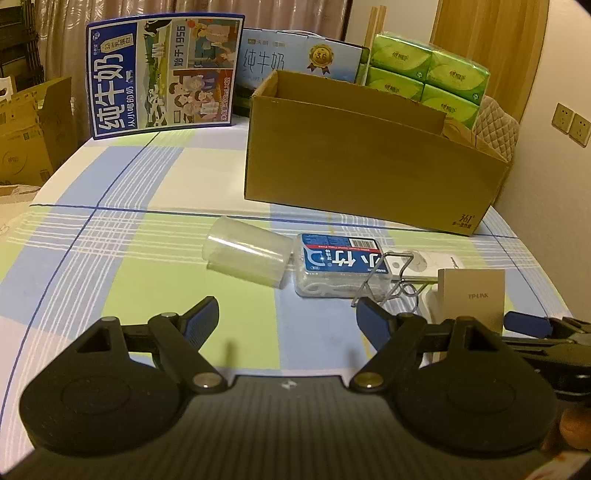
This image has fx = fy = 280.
### In this picture, how far from the camera is point x=220, y=346 in centimeters?
18.4 centimeters

### Is point x=130, y=69 or point x=369, y=134 the nearer one?
point x=369, y=134

### Could you estimate how far point x=55, y=271 is from the camera in centimeters?
19.4 centimeters

### Work out how far point x=315, y=150 is from the camera's viewpoint. (in centimeters)
27.8 centimeters

### What distance separates point x=130, y=69 from point x=220, y=346 in centimeters?
44.7 centimeters

